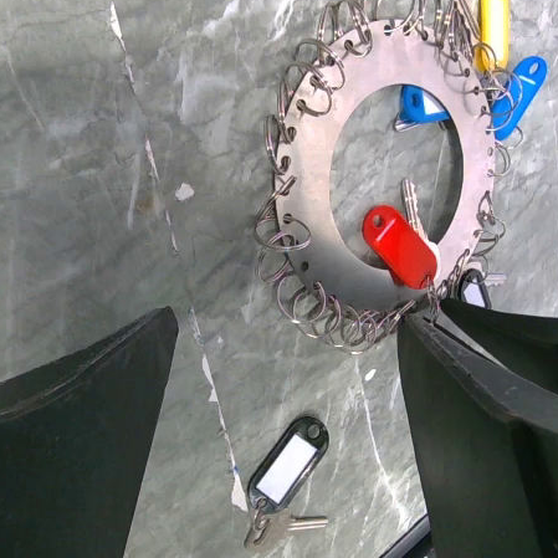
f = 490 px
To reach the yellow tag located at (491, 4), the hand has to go right.
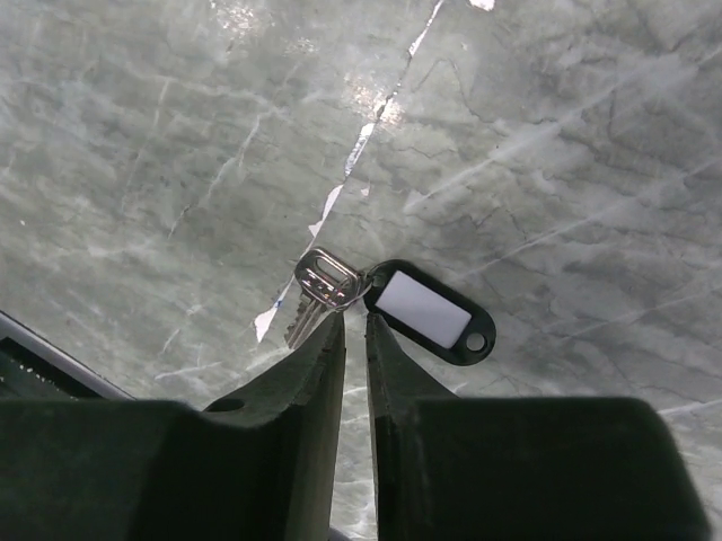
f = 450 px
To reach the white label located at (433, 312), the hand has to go right.
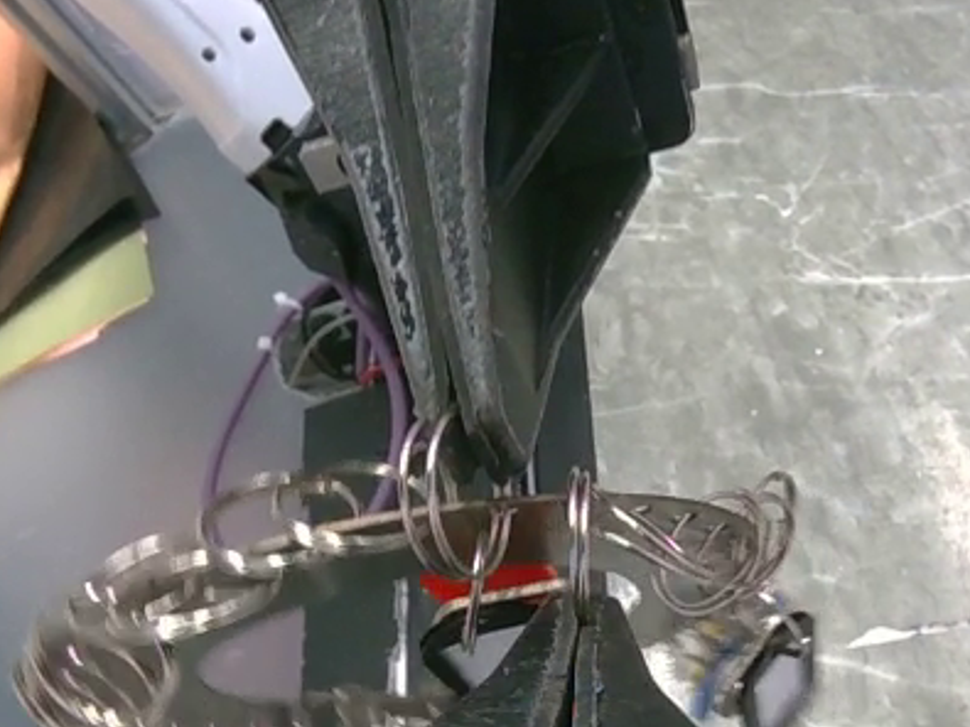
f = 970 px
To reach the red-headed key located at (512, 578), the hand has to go left.
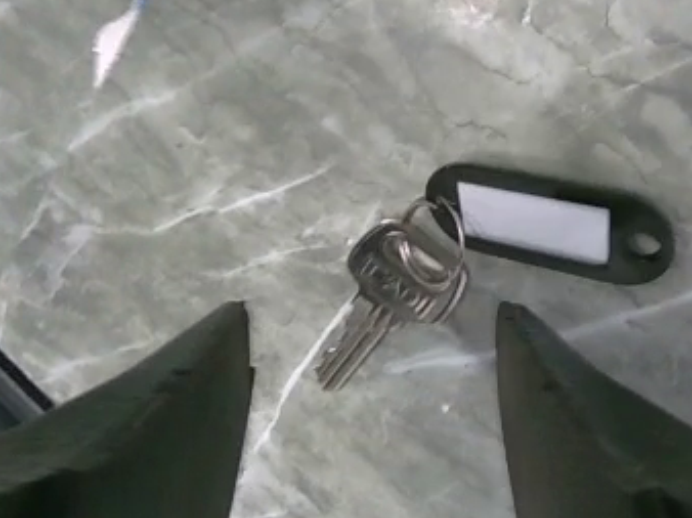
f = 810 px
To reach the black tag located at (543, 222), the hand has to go right.
